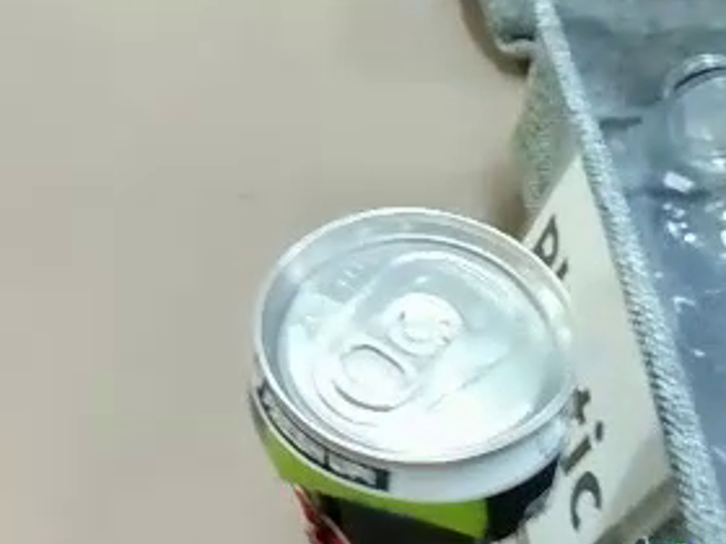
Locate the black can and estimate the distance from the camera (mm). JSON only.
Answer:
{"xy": [413, 464], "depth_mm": 137}

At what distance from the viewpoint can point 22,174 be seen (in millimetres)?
369

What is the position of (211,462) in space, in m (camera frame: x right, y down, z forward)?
(-0.046, 0.058, 0.279)

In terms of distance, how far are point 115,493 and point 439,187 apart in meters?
0.175

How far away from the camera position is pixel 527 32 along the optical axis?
0.423m

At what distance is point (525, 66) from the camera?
43.4cm

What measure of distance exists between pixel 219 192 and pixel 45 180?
0.241 ft

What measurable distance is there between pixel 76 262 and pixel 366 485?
0.738 ft

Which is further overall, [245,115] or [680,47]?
[245,115]

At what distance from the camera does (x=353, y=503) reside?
0.151 metres

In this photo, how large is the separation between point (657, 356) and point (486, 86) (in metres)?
0.242

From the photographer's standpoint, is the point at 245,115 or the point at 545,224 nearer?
the point at 545,224

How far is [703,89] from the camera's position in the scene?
11.91 inches

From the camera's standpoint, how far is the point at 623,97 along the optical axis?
34.6cm

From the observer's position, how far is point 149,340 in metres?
0.311

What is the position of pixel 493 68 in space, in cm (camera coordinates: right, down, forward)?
(6.1, -9.5, 43.1)

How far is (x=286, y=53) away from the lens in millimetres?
432

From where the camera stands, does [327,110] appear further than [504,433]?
Yes
